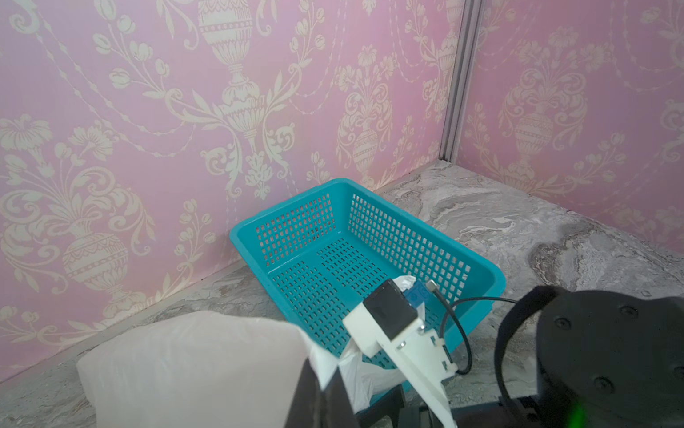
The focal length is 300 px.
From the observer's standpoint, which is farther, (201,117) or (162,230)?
(162,230)

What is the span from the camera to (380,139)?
28.95 inches

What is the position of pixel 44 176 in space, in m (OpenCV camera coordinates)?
(-0.387, -0.046, 0.361)

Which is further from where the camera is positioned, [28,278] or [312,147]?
[312,147]

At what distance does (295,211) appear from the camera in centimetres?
57.1

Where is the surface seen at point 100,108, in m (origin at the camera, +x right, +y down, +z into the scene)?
(-0.319, -0.131, 0.369)

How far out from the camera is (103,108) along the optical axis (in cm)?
37.1

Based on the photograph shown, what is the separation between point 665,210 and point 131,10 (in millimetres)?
961

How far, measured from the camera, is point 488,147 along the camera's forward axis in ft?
2.79

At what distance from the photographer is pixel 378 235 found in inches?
22.52

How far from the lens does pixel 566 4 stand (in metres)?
0.61

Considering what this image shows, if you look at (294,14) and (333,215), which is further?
(333,215)

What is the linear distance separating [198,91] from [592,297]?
1.600 ft

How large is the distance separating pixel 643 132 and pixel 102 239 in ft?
3.18

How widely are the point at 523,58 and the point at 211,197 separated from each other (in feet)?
2.43

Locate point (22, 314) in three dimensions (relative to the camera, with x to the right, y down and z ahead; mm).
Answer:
(-466, 137, 410)

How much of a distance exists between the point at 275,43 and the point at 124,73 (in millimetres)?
226

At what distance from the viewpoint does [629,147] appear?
629mm

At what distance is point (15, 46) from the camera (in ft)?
0.98

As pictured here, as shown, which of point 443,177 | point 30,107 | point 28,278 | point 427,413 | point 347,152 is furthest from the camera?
point 443,177

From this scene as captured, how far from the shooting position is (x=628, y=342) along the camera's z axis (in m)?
0.14

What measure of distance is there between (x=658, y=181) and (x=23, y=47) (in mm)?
1021

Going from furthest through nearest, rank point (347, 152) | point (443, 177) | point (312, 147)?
point (443, 177) > point (347, 152) > point (312, 147)
